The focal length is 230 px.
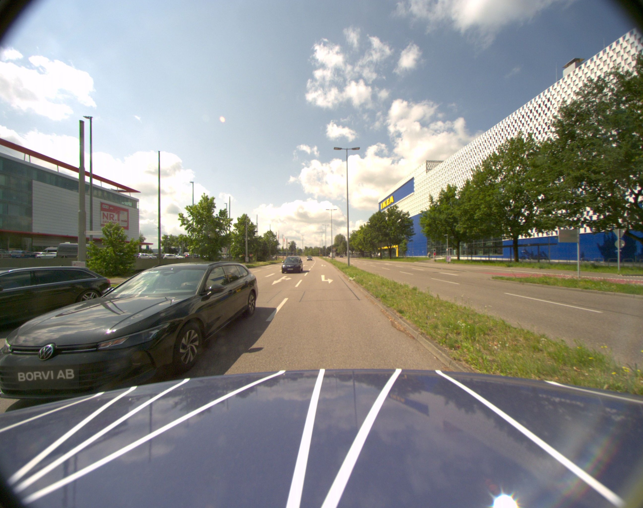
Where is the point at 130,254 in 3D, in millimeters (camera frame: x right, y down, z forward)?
(-15773, -164, 18543)

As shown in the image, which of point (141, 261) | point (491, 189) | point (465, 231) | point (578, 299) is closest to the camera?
point (578, 299)

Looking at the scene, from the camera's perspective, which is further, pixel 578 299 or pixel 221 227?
pixel 221 227

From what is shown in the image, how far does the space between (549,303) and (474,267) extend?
72.9 ft

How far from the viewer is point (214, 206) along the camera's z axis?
105ft

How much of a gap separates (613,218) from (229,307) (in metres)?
30.0

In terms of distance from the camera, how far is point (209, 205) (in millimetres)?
32453

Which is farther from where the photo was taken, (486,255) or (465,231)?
(486,255)

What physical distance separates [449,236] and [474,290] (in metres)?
33.1

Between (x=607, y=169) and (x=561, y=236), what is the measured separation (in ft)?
35.1

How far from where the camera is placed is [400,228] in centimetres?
5911

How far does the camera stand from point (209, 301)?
3774 mm

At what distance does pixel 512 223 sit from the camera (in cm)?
2784

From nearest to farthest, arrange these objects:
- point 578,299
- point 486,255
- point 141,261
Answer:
1. point 578,299
2. point 141,261
3. point 486,255

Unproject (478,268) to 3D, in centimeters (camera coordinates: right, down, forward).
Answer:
(1776, 129, 2567)

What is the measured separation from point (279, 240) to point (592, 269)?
68.1 metres

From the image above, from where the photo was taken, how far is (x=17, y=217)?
55.5m

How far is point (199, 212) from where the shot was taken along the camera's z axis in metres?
30.3

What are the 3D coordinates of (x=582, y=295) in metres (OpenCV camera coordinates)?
(10.58, 1.59, 9.18)

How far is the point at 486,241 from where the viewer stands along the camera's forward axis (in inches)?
1990

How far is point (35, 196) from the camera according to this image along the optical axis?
58.7 m

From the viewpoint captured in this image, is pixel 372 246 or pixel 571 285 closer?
pixel 571 285

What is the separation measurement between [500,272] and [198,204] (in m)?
37.3
